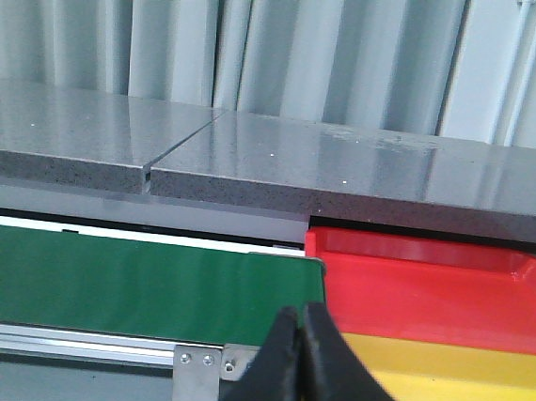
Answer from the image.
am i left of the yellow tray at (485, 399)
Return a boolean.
True

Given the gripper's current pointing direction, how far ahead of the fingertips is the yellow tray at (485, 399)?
~22.5 cm

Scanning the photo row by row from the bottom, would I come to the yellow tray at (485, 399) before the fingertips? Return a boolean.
True

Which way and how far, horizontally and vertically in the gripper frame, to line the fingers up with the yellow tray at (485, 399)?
Right by 15.7 cm, then down by 22.1 cm

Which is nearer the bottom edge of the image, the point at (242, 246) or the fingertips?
The fingertips

